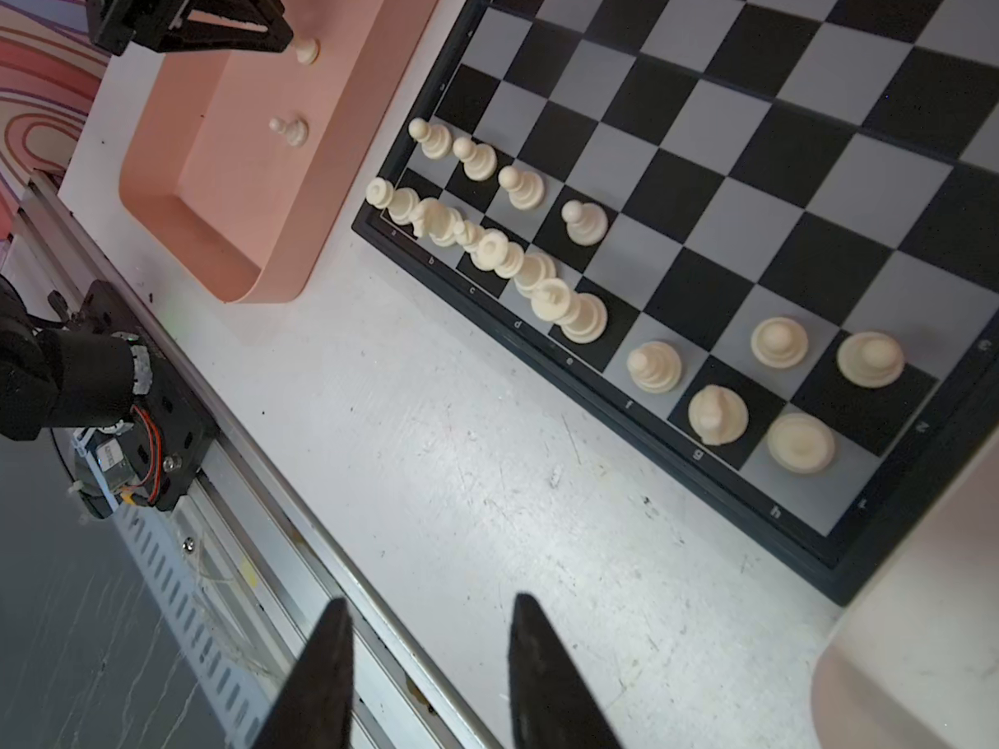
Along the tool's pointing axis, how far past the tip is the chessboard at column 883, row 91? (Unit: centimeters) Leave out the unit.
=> 12.8
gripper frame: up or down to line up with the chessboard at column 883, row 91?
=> up
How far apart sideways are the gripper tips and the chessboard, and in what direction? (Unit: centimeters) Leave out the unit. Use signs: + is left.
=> -15.2
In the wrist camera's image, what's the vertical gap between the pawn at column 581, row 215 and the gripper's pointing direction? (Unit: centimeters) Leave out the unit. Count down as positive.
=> -2.0
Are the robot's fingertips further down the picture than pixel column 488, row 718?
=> no
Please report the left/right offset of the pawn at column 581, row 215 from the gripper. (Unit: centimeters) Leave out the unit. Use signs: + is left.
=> -6.5
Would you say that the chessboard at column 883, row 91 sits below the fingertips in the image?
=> no
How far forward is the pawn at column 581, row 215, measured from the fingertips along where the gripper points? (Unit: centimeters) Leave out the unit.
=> 15.0
